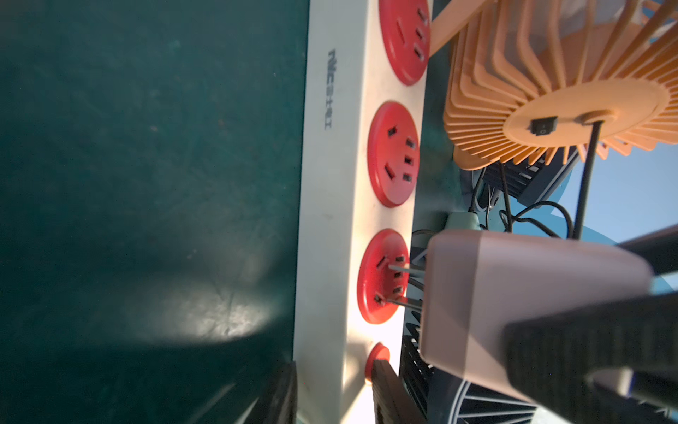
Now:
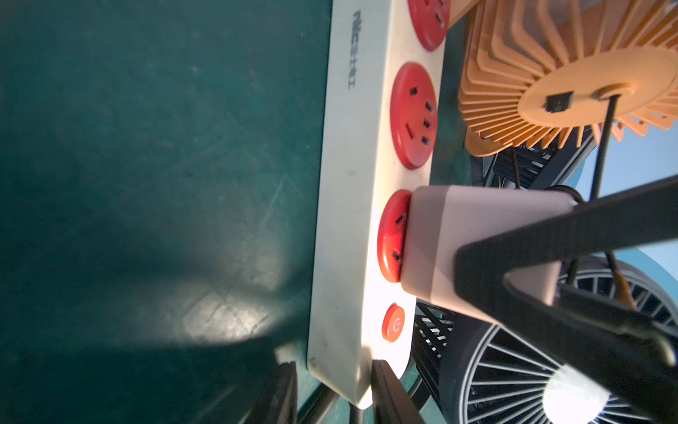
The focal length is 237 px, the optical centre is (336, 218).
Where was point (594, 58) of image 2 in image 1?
[576, 87]
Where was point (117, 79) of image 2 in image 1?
[64, 153]
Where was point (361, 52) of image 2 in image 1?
[336, 94]
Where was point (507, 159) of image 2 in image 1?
[495, 170]
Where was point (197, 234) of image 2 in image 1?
[165, 296]
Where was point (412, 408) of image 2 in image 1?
on the gripper
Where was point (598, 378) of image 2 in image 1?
out of view
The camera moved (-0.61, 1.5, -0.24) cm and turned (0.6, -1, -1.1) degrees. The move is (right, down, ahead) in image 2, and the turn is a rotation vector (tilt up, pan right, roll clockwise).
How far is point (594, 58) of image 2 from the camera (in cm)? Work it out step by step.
In image 1: (576, 87)
Lens distortion: small, but non-square pixels can throw off triangulation
Estimated depth ≈ 9.6 cm
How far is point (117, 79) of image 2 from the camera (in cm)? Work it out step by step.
In image 1: (64, 153)
Lens distortion: small, but non-square pixels can throw off triangulation
Estimated depth ≈ 5.0 cm
